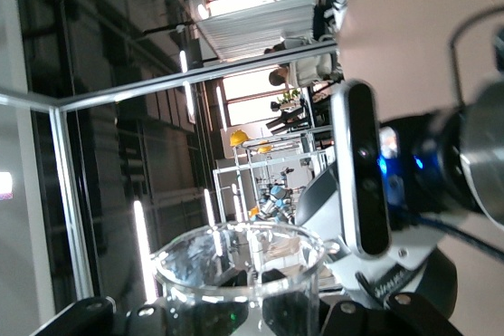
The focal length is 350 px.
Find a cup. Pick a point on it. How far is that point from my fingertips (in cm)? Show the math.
Where the fingertips would meet: pixel (256, 273), depth ≈ 16.4 cm
Cup: pixel (232, 296), depth ≈ 10.0 cm
Forward = object depth - fingertip depth = 10.0 - 16.4 = -6.4 cm
Right of the fingertips ≈ -0.3 cm
Down from the fingertips ≈ -1.7 cm
Total distance = sqrt(forward^2 + right^2 + down^2) = sqrt((-6.4)^2 + (-0.3)^2 + (-1.7)^2) = 6.6 cm
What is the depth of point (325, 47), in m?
1.34
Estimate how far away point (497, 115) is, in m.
0.15
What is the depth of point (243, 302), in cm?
9.7
